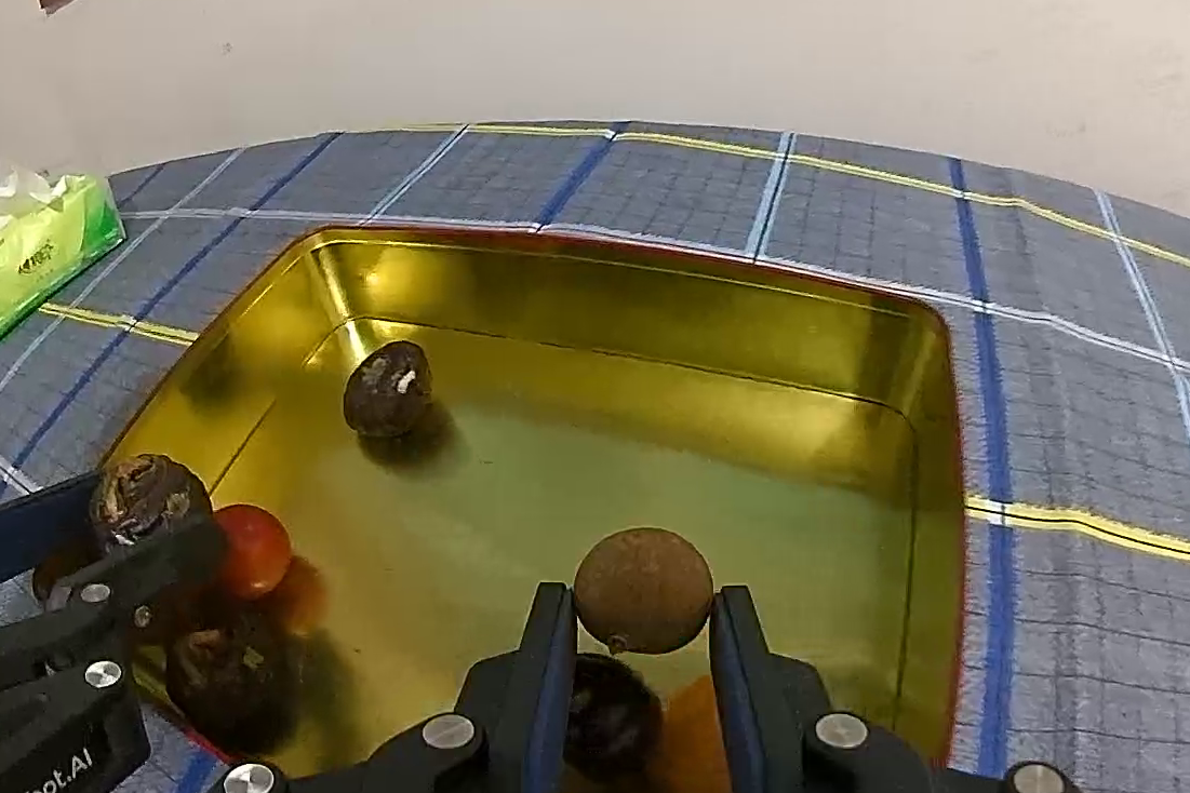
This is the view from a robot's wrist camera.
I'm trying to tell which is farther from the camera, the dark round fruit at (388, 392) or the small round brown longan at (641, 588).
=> the dark round fruit
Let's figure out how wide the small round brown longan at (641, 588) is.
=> 2.4 centimetres
